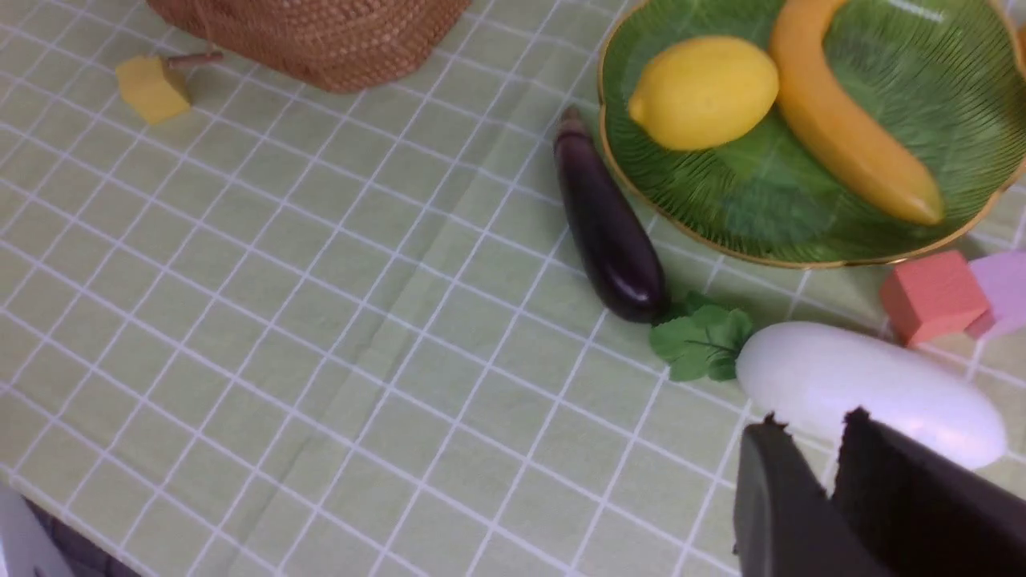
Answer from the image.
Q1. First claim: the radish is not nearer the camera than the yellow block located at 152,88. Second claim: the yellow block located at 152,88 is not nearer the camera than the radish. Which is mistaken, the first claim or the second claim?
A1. The first claim.

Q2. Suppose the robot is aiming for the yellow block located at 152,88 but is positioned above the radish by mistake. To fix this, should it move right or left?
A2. Left.

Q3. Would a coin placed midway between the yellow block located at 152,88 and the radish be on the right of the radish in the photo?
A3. No.

